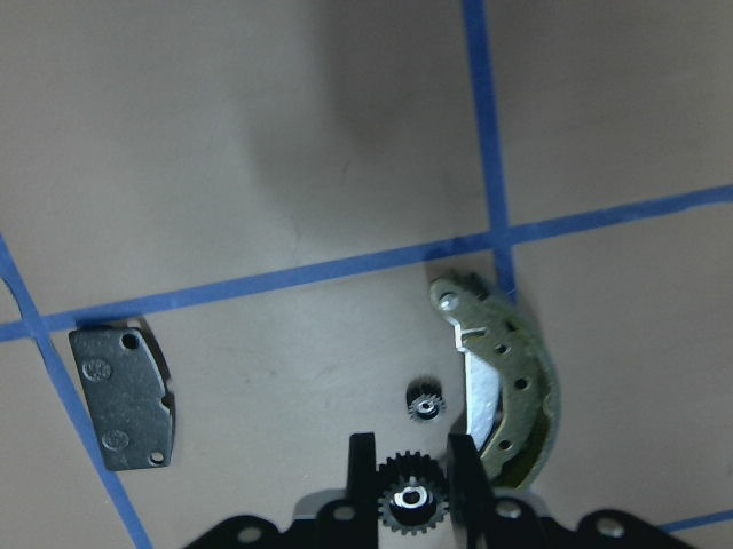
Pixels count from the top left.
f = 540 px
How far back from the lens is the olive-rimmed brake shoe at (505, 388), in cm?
Approximately 28.5 cm.
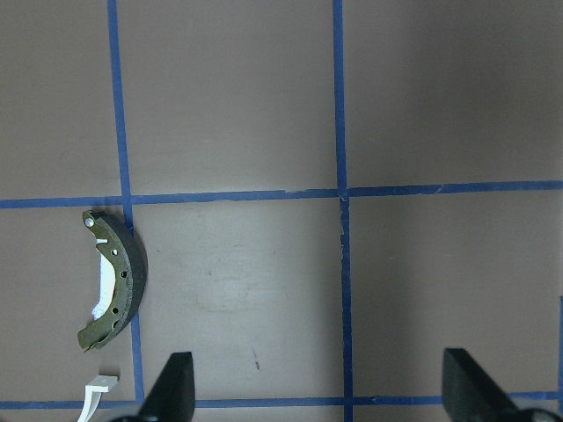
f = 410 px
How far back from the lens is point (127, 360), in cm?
Approximately 48.2 cm.
